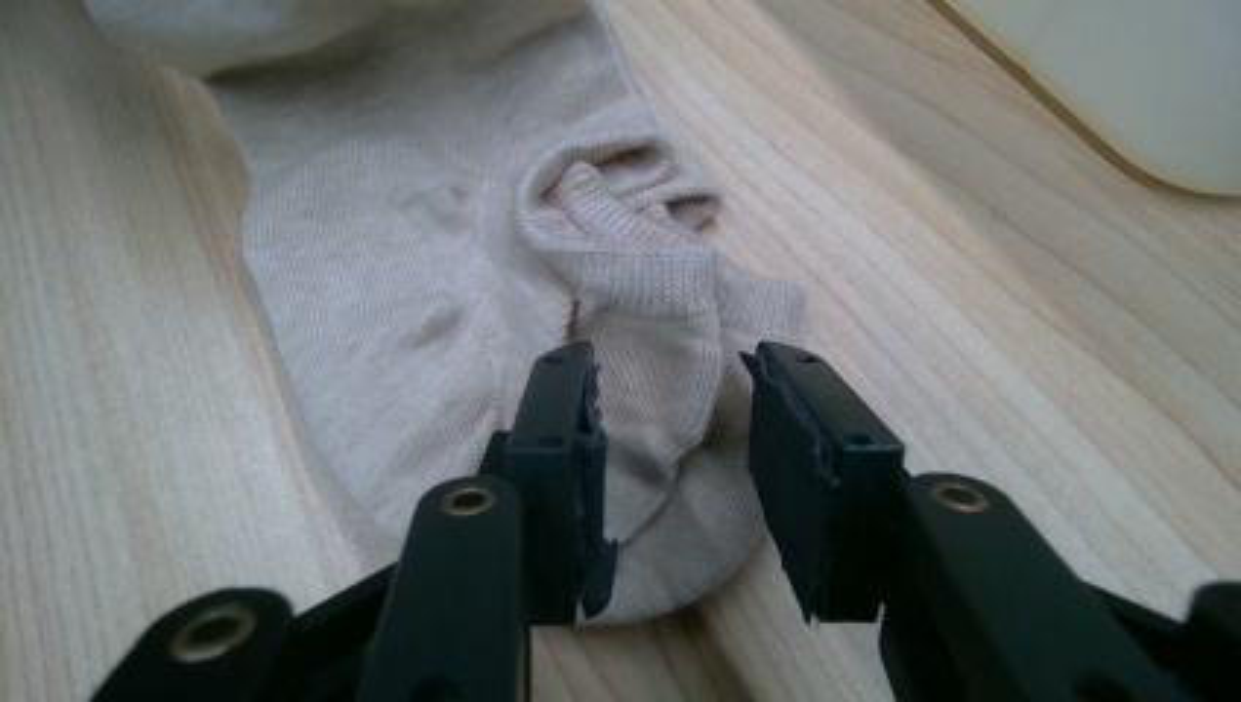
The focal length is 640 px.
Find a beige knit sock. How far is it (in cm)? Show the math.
Position in the image: (481, 197)
Opposite edges: (283, 355), (684, 148)
Size in the image = sqrt((684 - 283)^2 + (355 - 148)^2) = 451 px
Actual size: about 8.5 cm
Distance = focal length * actual size / size in the image = 640 * 8.5 / 451 = 12.1 cm
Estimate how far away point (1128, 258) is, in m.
0.133
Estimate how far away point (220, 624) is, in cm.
5.3
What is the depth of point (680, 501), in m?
0.095
